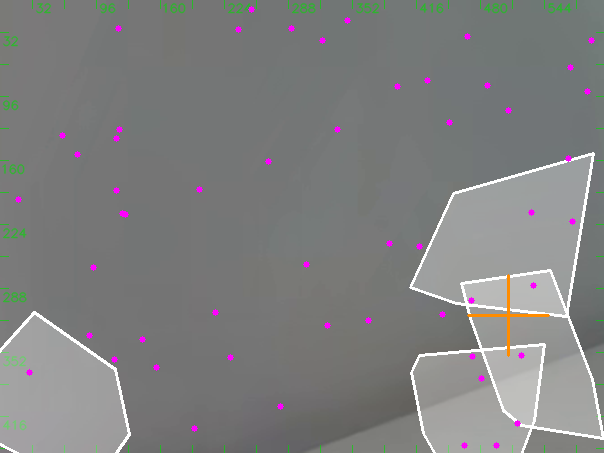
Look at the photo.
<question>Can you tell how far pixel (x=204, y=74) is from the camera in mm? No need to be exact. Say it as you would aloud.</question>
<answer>four hundred nine millimetres</answer>
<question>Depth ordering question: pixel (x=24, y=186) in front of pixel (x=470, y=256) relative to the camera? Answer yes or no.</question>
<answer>yes</answer>
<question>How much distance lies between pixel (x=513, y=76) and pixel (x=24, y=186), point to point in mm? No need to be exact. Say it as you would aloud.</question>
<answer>two hundred ten millimetres</answer>
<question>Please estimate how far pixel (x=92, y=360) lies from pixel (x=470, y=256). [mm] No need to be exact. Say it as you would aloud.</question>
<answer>one hundred sixty-nine millimetres</answer>
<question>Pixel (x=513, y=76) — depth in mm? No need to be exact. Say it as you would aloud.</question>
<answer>four hundred sixty-nine millimetres</answer>
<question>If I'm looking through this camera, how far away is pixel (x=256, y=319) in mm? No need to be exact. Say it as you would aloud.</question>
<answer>four hundred thirty-seven millimetres</answer>
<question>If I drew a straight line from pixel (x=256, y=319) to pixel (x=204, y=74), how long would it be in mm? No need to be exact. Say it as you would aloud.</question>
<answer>ninety-nine millimetres</answer>
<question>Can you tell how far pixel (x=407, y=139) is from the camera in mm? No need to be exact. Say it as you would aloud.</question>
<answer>four hundred fifty-three millimetres</answer>
